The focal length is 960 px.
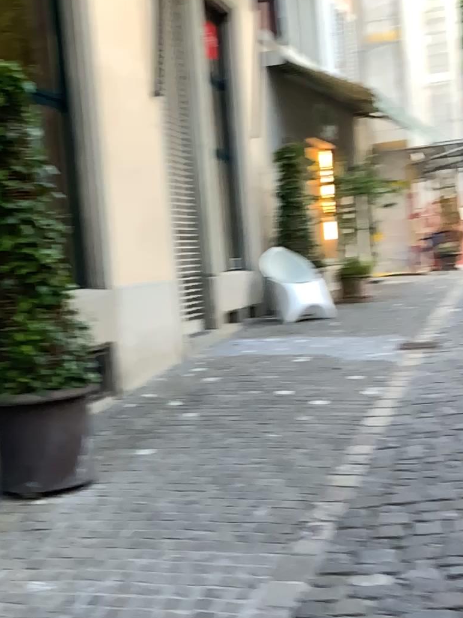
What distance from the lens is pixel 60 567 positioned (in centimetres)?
378

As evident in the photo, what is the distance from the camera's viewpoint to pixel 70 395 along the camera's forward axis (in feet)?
15.6

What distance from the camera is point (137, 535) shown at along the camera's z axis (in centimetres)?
407

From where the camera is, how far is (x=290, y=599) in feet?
10.9

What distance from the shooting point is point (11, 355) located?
4.79 m

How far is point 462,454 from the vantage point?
4.81 m
